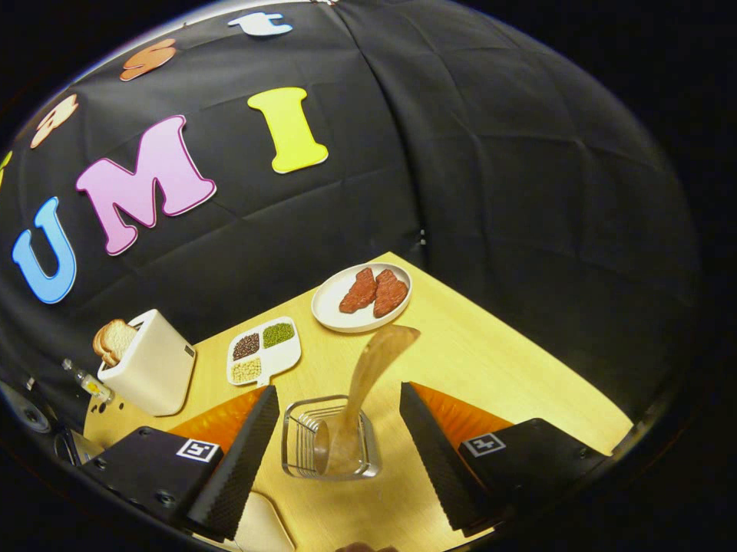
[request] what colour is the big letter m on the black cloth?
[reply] pinkish purple
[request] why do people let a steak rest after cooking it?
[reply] resting helps the meat hold on to its juices when it's cut.
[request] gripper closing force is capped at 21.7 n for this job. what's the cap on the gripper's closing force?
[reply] 21.7 n
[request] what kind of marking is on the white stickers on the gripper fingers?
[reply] a black and white square tag pattern
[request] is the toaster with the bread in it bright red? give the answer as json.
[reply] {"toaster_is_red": false, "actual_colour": "white"}
[request] What's the straight distance from point x=444, y=161 over to the plate at x=334, y=310? Report lengths in mm.
[reply] Around 583mm, point to point.
[request] Estimate depth: the plate at x=334, y=310. Report lengths in mm.
[reply] Close to 450mm.
